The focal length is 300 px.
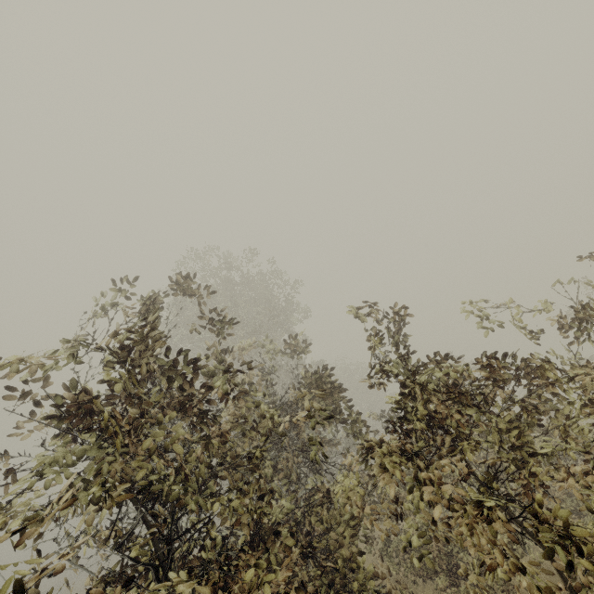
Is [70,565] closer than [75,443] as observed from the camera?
No

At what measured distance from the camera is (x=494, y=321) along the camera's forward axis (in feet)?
13.6

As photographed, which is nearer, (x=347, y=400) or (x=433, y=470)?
(x=433, y=470)

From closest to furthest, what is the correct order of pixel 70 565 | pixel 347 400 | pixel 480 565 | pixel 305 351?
pixel 480 565, pixel 70 565, pixel 347 400, pixel 305 351

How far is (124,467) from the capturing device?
2.79 meters

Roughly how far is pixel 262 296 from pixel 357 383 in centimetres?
2101

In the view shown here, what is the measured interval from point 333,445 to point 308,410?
219 inches

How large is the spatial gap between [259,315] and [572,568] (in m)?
15.1

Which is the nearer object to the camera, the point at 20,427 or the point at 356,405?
the point at 20,427

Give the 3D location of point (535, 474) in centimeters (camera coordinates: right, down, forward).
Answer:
(243, 182, 304)

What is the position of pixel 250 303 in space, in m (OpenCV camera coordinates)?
(-2.92, 0.38, 18.48)

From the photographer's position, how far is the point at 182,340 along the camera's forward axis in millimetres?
18234

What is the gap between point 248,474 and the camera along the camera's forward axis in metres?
6.08

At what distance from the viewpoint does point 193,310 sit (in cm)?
1880

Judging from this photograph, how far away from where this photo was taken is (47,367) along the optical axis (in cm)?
261

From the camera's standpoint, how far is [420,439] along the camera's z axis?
340 cm

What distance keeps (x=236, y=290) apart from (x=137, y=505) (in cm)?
1560

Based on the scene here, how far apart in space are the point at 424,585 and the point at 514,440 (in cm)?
992

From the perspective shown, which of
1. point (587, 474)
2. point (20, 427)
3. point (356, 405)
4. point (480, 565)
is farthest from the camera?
point (356, 405)

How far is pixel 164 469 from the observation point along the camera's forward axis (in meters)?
3.26

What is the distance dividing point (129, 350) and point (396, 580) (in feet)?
21.7

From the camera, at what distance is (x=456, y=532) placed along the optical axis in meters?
2.99
